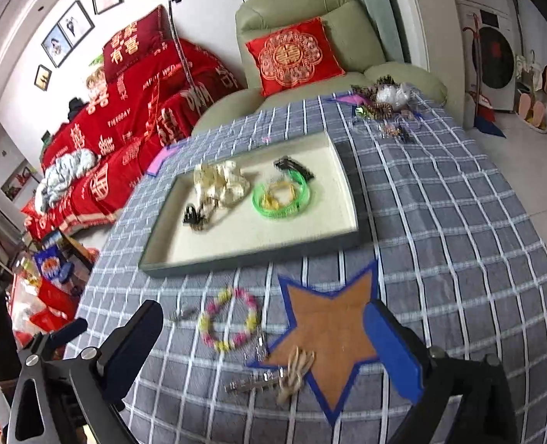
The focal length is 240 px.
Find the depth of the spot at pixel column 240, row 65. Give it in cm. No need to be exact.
about 150 cm
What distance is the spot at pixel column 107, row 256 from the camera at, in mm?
about 408 mm
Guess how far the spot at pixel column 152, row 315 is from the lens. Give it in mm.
about 88 mm
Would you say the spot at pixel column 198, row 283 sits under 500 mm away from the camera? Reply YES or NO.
YES
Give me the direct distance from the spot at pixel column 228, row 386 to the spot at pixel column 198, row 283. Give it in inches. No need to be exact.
about 5 in
